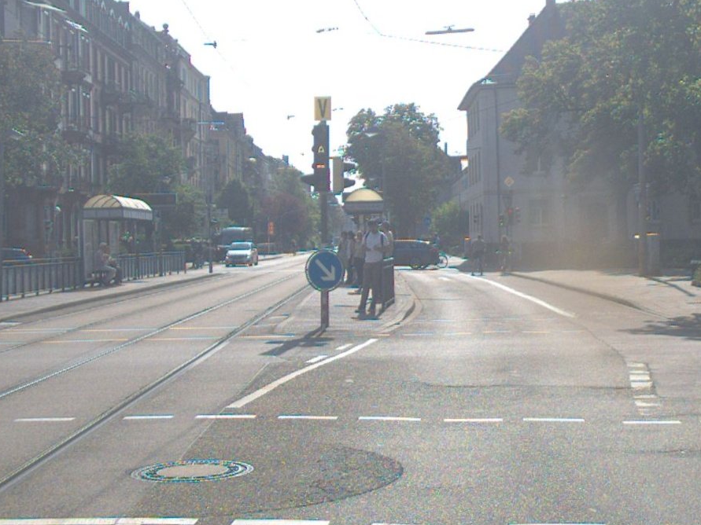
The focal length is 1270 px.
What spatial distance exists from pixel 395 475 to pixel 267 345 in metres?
10.4

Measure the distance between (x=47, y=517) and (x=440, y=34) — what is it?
1476 inches

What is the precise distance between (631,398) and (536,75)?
57.5 meters

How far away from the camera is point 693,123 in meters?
28.7

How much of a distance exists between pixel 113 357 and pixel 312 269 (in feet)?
15.1

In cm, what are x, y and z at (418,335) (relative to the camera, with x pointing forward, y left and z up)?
(2032, -109, -110)

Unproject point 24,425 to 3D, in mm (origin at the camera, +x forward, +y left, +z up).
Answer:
(10822, 2706, -1291)

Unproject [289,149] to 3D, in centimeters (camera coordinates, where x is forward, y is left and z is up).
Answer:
(2146, 101, 181)

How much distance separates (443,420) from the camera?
34.8 ft

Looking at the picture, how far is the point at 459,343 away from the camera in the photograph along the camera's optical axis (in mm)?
18502

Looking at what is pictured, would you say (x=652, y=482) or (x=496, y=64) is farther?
(x=496, y=64)

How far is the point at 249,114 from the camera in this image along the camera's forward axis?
21243 mm

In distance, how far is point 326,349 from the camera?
58.2 ft

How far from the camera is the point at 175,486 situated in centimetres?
773

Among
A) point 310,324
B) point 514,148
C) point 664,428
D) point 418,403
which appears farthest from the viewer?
point 514,148

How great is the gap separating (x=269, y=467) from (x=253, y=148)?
43.5ft

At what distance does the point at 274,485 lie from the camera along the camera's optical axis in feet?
25.4

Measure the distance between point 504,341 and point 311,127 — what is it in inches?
205

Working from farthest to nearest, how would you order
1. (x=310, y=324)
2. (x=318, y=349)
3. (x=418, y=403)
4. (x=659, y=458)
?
(x=310, y=324)
(x=318, y=349)
(x=418, y=403)
(x=659, y=458)

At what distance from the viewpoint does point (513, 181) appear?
62.8 metres

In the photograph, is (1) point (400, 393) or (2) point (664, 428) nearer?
(2) point (664, 428)

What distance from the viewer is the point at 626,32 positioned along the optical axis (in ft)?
97.7
